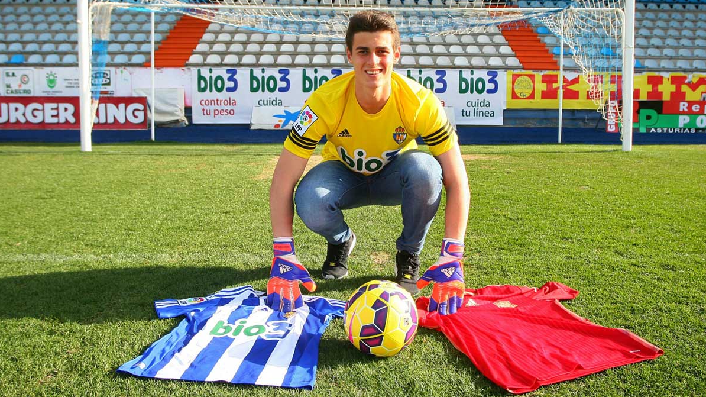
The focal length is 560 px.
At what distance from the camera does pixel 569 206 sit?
16.5ft

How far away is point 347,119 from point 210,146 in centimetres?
943

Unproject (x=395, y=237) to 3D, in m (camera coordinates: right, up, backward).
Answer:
(0.31, -0.29, -4.14)

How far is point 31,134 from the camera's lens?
1386 centimetres

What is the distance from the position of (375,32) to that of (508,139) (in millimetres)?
11344

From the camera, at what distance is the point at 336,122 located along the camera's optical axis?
2.81 metres

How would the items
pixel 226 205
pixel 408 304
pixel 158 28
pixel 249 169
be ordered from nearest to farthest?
pixel 408 304
pixel 226 205
pixel 249 169
pixel 158 28

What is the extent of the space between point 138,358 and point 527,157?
7.92m

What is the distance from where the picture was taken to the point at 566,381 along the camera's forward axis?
199cm

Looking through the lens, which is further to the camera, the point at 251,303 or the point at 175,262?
the point at 175,262

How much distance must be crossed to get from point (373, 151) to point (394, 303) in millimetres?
983

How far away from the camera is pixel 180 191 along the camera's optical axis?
602cm

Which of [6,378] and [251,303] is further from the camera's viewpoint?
[251,303]

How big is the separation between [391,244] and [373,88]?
5.05ft

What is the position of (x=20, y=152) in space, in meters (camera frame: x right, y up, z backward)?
(-5.97, 0.82, -10.11)

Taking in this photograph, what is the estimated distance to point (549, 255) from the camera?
139 inches

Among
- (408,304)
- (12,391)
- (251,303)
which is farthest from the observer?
(251,303)

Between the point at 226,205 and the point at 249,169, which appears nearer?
the point at 226,205

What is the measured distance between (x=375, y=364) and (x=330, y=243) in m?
1.17

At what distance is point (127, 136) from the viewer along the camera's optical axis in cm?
1367

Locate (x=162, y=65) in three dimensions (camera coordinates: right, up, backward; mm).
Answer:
(-5551, 3866, -16420)

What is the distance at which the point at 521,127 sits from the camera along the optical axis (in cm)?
1484

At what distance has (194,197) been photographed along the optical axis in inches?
224
